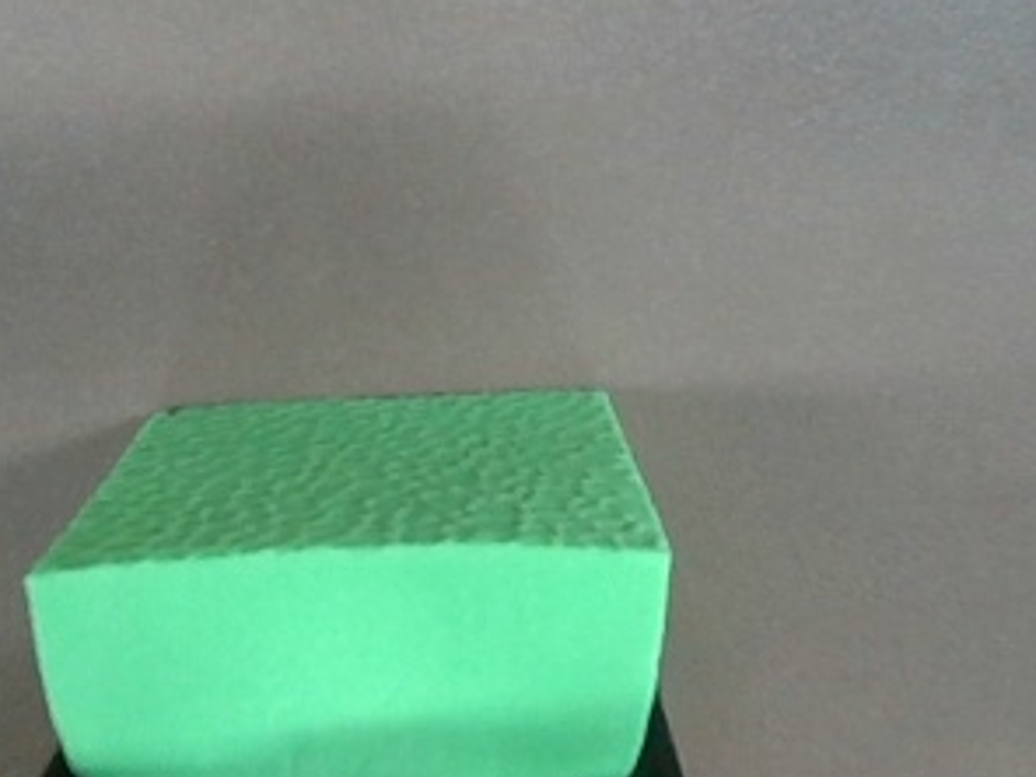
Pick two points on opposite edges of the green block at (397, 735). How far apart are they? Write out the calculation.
True span ≈ 5.4 cm
Edge pixels: (61, 735), (642, 735)
Span in the image = 642 − 61 = 581 px
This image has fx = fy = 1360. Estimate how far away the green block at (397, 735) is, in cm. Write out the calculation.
Depth = focal length × true span / span in the image = 1360 × 5.4 / 581 = 12.6 cm
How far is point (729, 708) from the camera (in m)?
0.189
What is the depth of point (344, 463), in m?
0.151
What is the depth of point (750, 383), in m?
0.182
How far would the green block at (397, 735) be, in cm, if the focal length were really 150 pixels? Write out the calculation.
Depth = focal length × true span / span in the image = 150 × 5.4 / 581 = 1.4 cm
